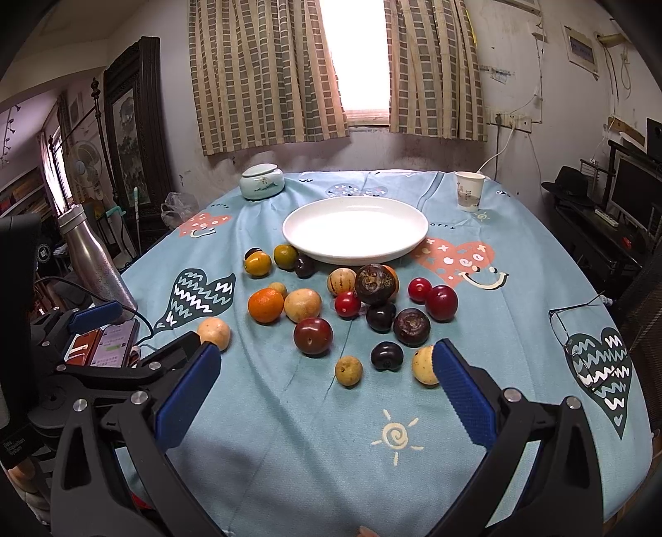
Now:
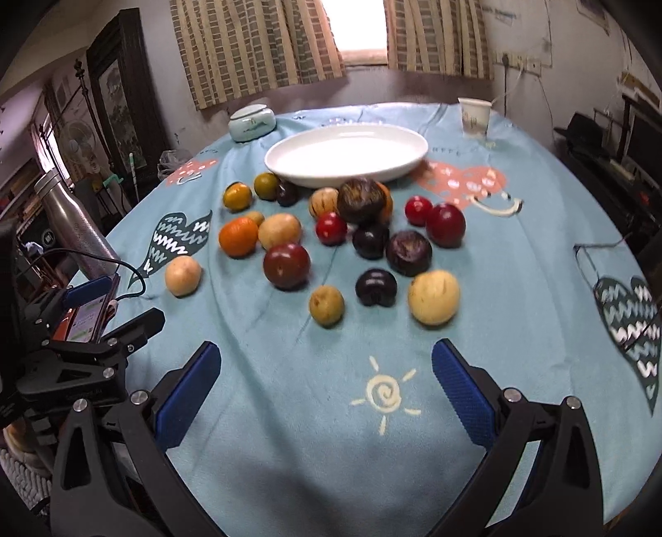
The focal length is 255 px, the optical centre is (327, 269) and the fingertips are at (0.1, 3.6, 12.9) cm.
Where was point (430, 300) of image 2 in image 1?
[430, 367]
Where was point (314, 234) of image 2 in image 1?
[331, 308]
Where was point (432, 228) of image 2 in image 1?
[430, 306]
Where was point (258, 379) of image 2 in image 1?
[298, 428]
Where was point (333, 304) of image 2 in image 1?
[355, 371]
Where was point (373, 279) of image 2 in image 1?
[385, 351]
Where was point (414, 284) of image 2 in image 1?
[417, 355]
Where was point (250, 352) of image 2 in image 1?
[290, 407]
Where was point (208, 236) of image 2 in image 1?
[233, 299]
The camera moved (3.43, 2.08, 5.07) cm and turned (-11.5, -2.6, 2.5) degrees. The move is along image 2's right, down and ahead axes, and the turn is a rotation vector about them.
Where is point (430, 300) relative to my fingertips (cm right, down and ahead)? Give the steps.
Same point in image 1: (430, 367)
Lens distortion: too large to triangulate
Depth ≈ 15.6 cm
Right of the camera ≈ 6.7 cm
Down from the camera ≈ 2.0 cm
Offset = (right, down, depth) - fingertips = (6.7, 2.0, 15.6) - (0.1, 3.6, 12.9) = (6.6, -1.6, 2.7) cm
Between the fingers? no
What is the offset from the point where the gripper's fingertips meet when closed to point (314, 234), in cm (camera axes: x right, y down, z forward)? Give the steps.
Same point in image 1: (331, 308)
Lens distortion: small
Without the rotation = (331, 308) rotated by (11.5, 2.6, -2.5) degrees = (343, 256)
Disparity in x = 343 - 314 = 29 px
Pixels from centre = 343 - 327 = 16 px
Depth = (focal length * move right - pixels from centre * move ahead) / disparity = (255 * 3.43 - 16 * 5.07) / 29 = (874.65 - 81.12) / 29 = 793.53 / 29 = 27.4 cm
Right of the camera = (x - centre x) * depth / focal length = (314 - 327) * 27.4 / 255 = -1.4 cm
Down from the camera = (y - centre y) * depth / focal length = (234 - 269) * 27.4 / 255 = -3.8 cm
Offset = (right, down, depth) - fingertips = (-1.4, -3.8, 27.4) - (0.1, 3.6, 12.9) = (-1.5, -7.4, 14.5) cm
Between the fingers? no
